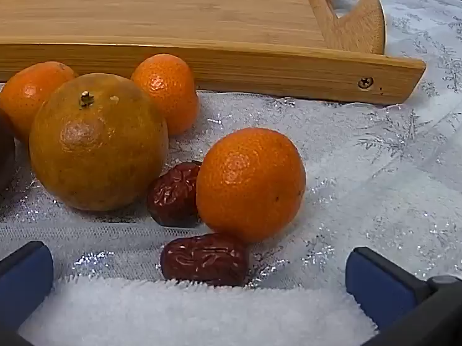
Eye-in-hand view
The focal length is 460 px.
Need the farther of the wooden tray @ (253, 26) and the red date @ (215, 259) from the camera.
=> the wooden tray
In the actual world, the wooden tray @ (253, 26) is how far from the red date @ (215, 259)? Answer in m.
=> 0.204 meters
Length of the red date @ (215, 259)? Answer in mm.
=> 28 millimeters
